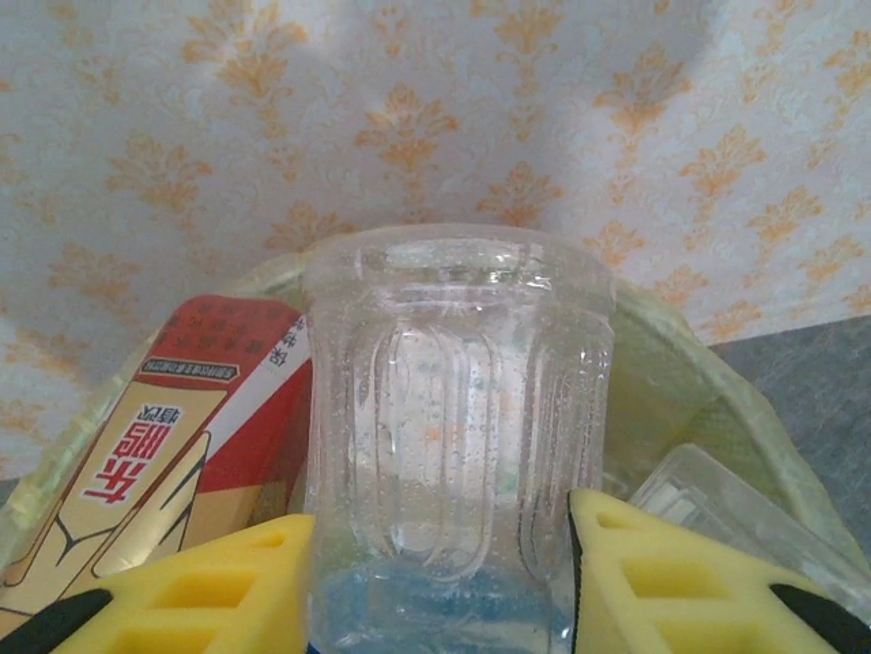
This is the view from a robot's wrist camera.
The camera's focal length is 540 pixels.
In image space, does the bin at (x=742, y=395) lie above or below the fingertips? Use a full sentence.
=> In the 2D image, the bin at (x=742, y=395) is above the fingertips.
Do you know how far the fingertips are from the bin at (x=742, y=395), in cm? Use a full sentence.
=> From the end effector fingertips to the bin at (x=742, y=395) it is 14.3 cm.
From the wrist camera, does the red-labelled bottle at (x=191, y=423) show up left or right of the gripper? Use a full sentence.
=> Relative to the gripper, the red-labelled bottle at (x=191, y=423) is on the left.
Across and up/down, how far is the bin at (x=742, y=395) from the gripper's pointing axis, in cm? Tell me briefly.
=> You'd move 10.7 cm right and 3.0 cm down.
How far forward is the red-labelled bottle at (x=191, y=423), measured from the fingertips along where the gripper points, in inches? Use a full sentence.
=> To be level with the red-labelled bottle at (x=191, y=423), the gripper must still advance 2.5 in.
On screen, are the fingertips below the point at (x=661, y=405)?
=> Yes.
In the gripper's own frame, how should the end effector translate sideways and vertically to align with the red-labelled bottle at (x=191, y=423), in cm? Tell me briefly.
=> The gripper should go 7.5 cm left and 2.5 cm down.
